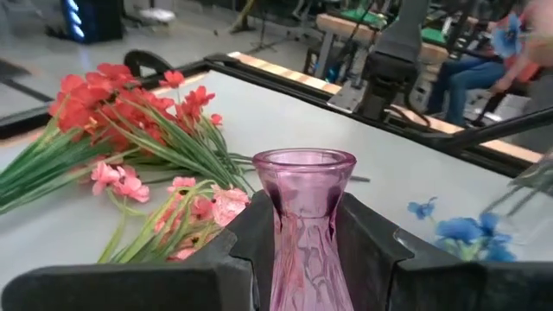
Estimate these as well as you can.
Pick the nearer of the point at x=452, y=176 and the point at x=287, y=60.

Should be the point at x=452, y=176.

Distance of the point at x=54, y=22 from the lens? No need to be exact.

Maybe 289 cm.

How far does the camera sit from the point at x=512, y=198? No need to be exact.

I'd say 34 cm.

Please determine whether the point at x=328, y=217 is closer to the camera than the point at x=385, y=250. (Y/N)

N.

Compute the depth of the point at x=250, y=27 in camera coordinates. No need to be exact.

Maybe 462 cm.

